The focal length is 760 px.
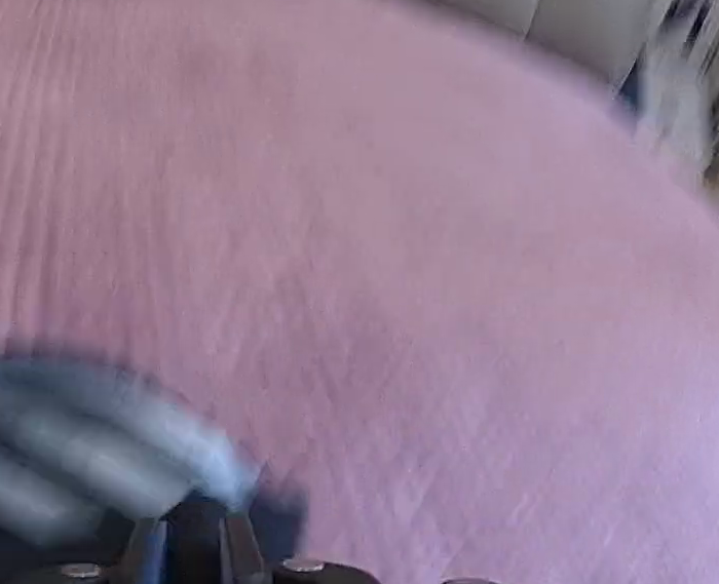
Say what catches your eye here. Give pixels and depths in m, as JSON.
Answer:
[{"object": "purple bed", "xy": [193, 125], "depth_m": 0.481}]

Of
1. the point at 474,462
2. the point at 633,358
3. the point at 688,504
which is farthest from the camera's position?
the point at 633,358

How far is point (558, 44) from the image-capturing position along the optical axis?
1.342 metres

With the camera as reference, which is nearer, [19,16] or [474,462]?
[474,462]

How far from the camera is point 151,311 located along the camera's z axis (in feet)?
1.044

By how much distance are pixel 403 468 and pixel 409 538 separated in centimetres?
3.6

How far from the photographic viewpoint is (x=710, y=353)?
58.5 centimetres

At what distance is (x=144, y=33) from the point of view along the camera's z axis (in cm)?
58.8

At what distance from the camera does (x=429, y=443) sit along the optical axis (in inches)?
13.05

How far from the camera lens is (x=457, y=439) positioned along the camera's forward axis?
34.3 cm

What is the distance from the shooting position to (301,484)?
0.909 feet

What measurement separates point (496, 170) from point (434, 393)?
35.3 cm

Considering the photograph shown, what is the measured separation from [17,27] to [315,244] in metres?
0.294

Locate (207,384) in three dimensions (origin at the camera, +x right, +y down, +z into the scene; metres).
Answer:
(-0.060, 0.037, 0.297)

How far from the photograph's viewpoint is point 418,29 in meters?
1.016

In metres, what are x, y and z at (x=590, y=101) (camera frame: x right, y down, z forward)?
(0.385, -0.310, 1.185)

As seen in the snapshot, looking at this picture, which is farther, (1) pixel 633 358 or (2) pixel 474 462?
(1) pixel 633 358

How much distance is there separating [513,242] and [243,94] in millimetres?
227
